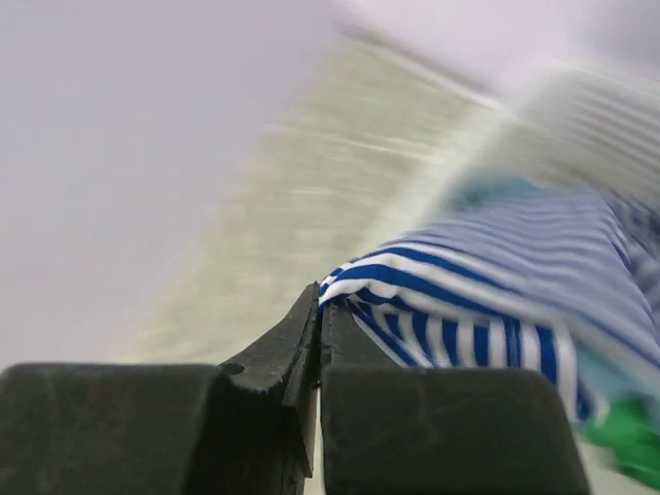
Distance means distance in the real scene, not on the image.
How far is the point at (124, 347) from the point at (487, 164)? Answer: about 27.2 inches
Give me the range from the camera to the point at (39, 235). Answer: about 20.6 inches
In this picture, how far from the camera is the point at (465, 25)? Answer: about 16.8 inches
